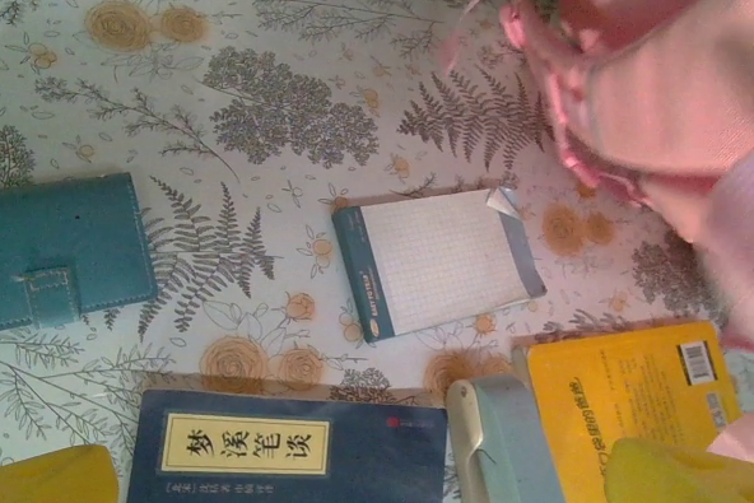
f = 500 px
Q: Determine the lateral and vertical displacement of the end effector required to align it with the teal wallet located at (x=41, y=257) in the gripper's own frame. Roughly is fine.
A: left by 16 centimetres, down by 3 centimetres
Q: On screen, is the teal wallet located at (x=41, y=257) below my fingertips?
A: no
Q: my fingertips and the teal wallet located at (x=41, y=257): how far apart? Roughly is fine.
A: approx. 24 centimetres
